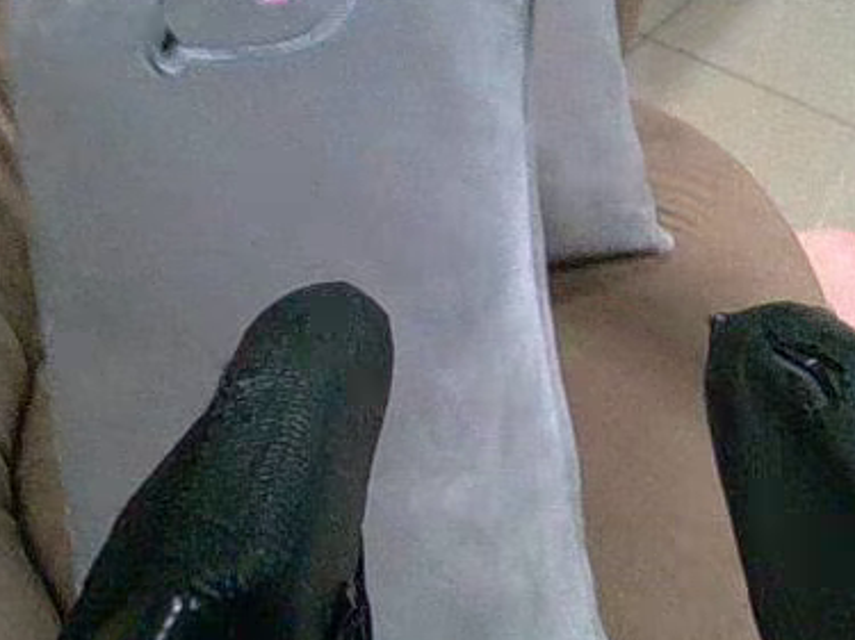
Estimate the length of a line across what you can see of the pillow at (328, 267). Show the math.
Actual span ≈ 19.2 cm
Endpoints: (39, 299), (542, 245)
Span in the image = sqrt((542 - 39)^2 + (299 - 245)^2) = 506 px
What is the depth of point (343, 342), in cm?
8.6
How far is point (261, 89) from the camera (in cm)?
30.6
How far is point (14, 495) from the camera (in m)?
0.514
